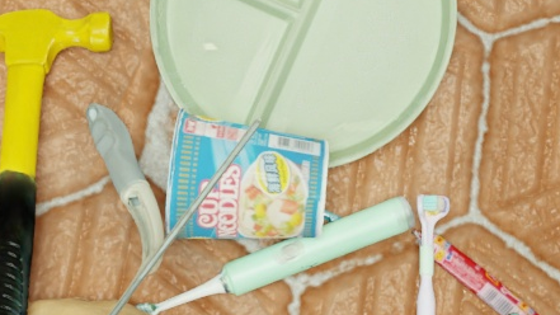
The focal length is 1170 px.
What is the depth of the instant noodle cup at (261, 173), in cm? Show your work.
Opposite edges: (167, 175), (326, 175)
True size ≈ 11.4 cm
Size in pixels = 326 - 167 = 159 px
Depth = focal length * true size / size in pixels = 1170 * 11.4 / 159 = 83.9 cm
